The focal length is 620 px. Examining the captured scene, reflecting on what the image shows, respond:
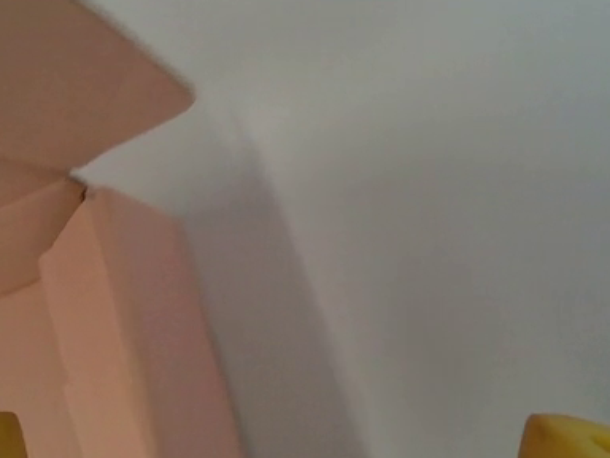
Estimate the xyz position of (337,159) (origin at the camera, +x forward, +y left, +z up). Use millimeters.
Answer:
(163, -8, 18)

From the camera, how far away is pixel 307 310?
0.159 metres

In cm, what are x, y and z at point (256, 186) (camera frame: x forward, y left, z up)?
(16.7, 1.3, 1.1)

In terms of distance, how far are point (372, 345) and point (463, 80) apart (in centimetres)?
7.0

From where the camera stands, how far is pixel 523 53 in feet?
0.510

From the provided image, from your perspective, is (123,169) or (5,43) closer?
(5,43)

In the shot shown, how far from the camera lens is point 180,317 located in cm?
15.1

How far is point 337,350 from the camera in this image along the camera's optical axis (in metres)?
0.156

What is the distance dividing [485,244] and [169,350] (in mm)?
78

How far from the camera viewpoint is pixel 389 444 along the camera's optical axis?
150 millimetres

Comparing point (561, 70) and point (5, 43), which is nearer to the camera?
point (5, 43)

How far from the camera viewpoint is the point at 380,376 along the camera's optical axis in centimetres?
15.2

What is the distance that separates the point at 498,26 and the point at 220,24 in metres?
0.076

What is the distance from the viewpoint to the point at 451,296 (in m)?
0.151

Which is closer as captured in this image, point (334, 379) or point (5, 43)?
point (5, 43)

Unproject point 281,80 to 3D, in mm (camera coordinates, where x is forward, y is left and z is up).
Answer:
(169, 6, 41)

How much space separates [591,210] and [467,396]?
0.170 feet

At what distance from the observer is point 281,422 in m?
0.156

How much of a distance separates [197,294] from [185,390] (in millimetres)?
30

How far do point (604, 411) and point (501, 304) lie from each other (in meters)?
0.031

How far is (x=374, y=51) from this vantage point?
0.165 m
